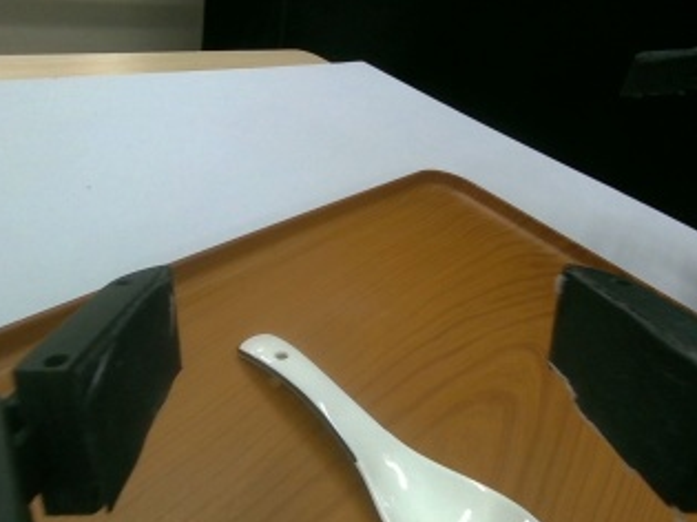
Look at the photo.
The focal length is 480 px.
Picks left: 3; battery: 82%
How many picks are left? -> 3 picks
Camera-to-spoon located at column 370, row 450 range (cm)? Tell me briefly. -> It's 16.7 centimetres away.
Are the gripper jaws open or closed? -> Open
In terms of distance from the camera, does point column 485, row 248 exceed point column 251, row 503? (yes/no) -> yes
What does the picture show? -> A white spoon lies on a brown wood-grain tray on a white surface, with dark gripper jaws on either side.
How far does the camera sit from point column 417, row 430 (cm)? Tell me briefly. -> It's 19.6 centimetres away.
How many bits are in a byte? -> Eight bits
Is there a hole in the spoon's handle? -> Yes, there is a small hole near the end of the handle.
